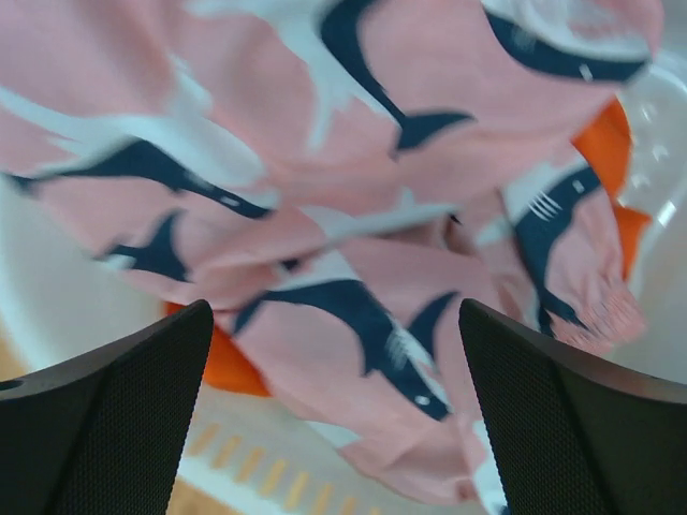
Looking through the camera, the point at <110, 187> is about 18.6 centimeters away.
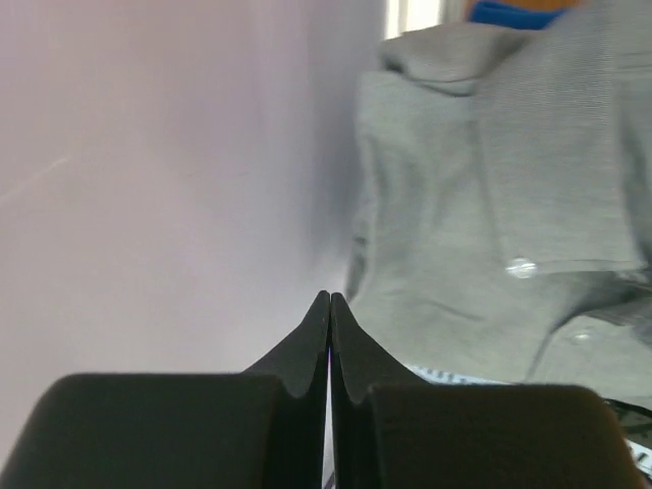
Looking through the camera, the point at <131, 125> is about 14.6 centimeters away.
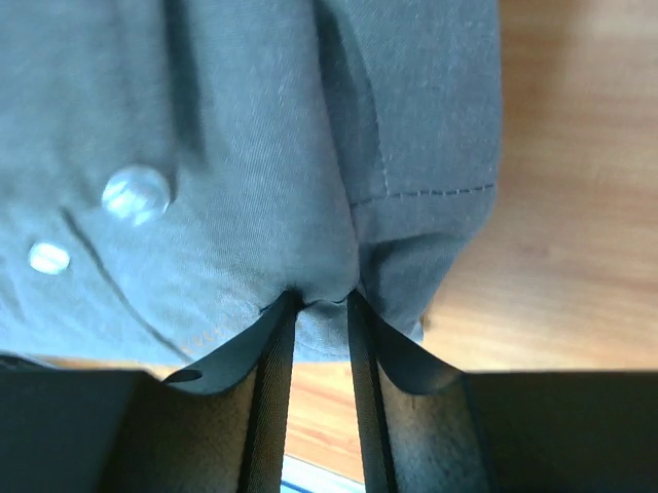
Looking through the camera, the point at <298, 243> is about 12.9 centimeters away.
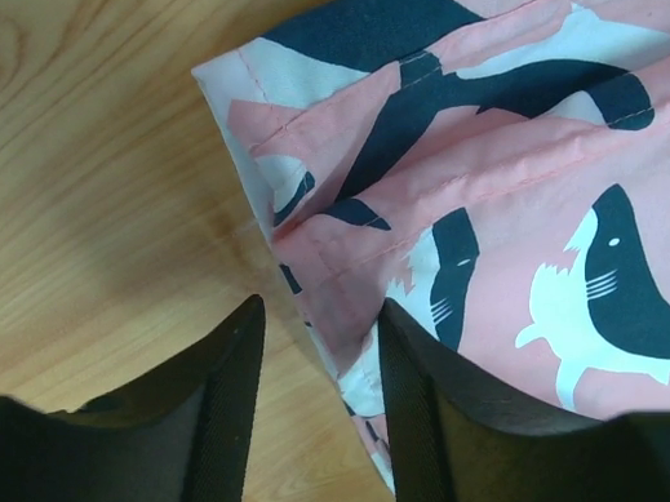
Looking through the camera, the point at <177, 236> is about 13.8 centimeters away.
